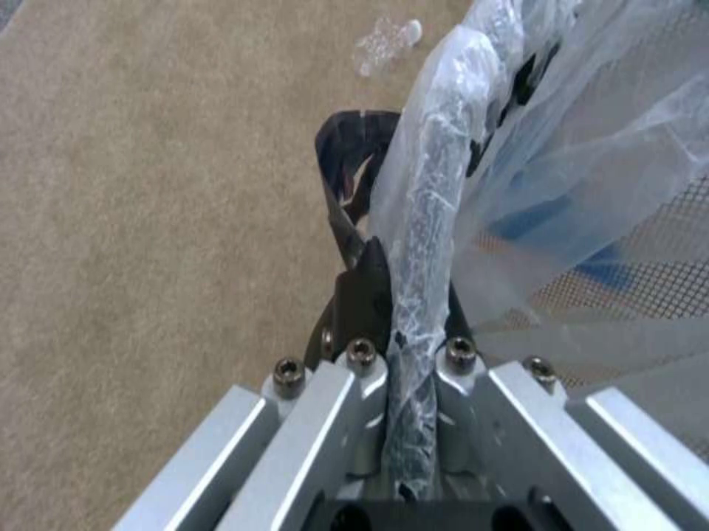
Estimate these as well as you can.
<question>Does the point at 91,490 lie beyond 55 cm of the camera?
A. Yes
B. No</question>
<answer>B. No</answer>
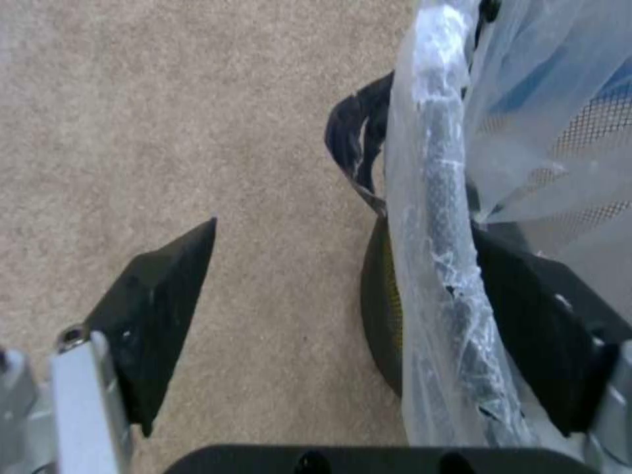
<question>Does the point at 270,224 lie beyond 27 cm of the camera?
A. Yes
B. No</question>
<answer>A. Yes</answer>
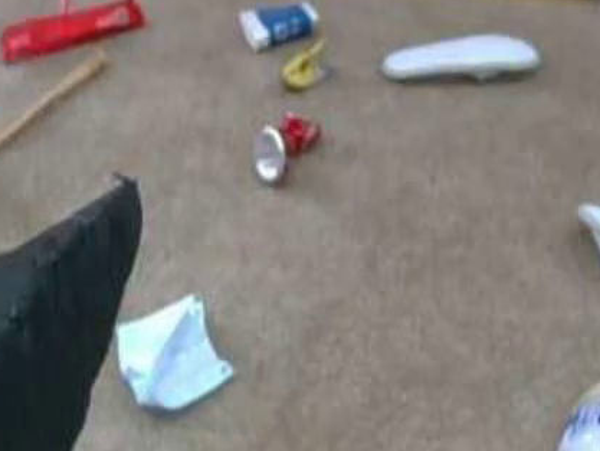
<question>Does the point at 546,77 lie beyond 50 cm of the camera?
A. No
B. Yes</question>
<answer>B. Yes</answer>
